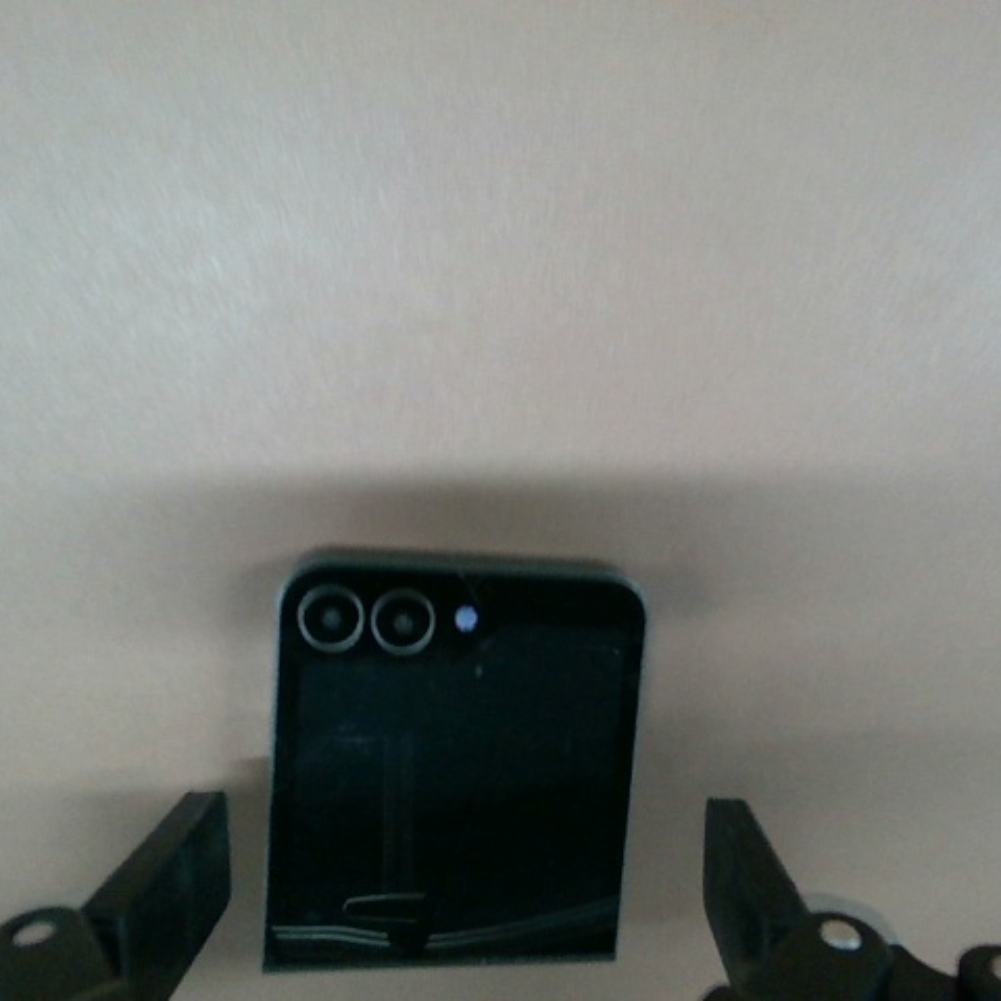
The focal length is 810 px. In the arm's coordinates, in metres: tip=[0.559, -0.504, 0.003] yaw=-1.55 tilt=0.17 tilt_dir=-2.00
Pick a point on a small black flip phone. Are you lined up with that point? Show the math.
Small black flip phone: pixel (455, 774)
Where the gripper would land: (468, 814)
Offset right in the picture ≈ -0.002 m
Offset up in the picture ≈ 0.009 m
Picture right, in the arm's axes = (cos(yaw), sin(yaw)) = (cos(-1.55), sin(-1.55)) = (0.021, -1.000)
Picture up, in the arm's axes = (-sin(yaw), cos(yaw)) = (1.000, 0.021)
Move = offset right · picture right + offset up · picture up = -0.002 · (0.021, -1.000) + 0.009 · (1.000, 0.021) = (0.009, 0.002) m
New position = tip + move = (0.559, -0.504) + (0.009, 0.002) = (0.568, -0.502) m
Length of the move = √(0.009² + 0.002²) = 0.009 m
Lined up (within 0.02 m)? 0.009 < 0.02, so yes
